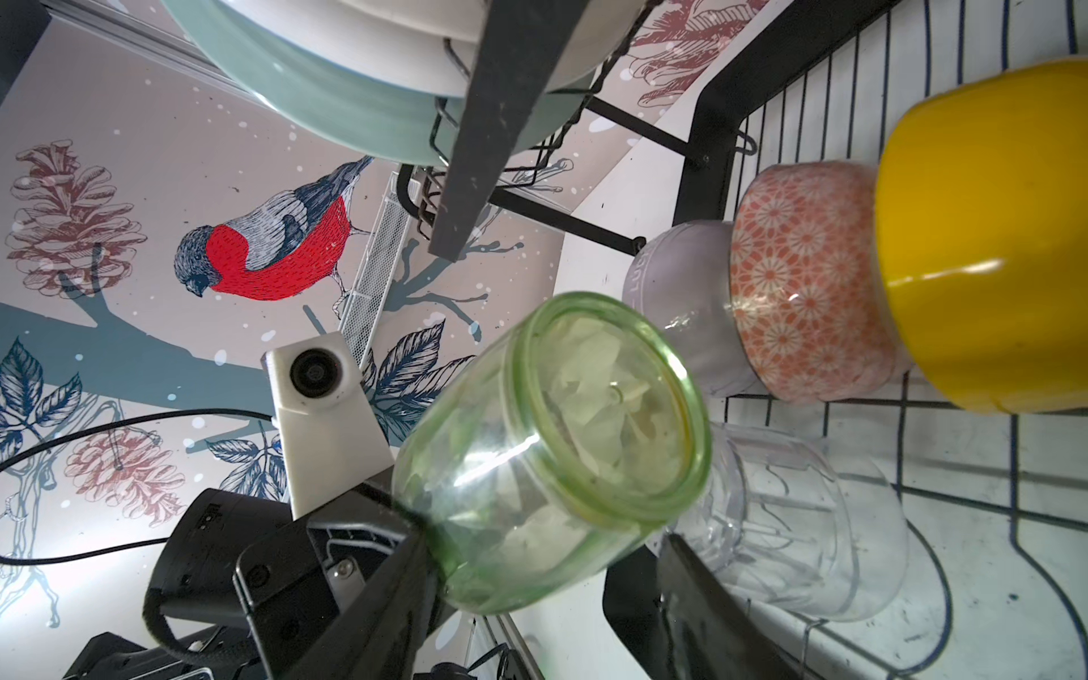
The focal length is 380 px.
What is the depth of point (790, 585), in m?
0.163
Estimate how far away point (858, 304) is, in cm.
14.7
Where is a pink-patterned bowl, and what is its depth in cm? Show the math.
Location: (821, 348)
Edges: (794, 165), (826, 400)
Span in the image = sqrt((826 - 794)^2 + (400 - 165)^2) = 237 px
Physical span ≈ 10.1 cm
Depth = focal length * physical span / span in the image = 380 * 10.1 / 237 = 16.2 cm
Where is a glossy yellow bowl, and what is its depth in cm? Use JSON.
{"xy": [984, 164], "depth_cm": 10.7}
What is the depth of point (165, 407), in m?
0.616
